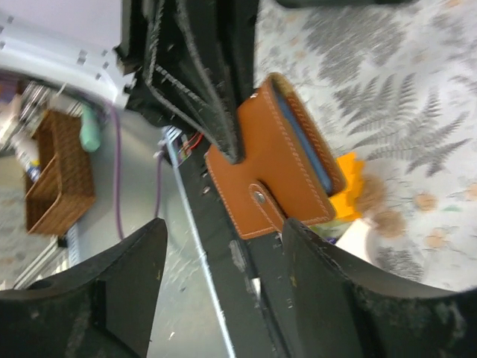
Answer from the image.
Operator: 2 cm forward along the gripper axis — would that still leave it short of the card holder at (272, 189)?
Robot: Yes.
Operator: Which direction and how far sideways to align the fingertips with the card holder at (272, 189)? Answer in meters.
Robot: Right by 0.029 m.
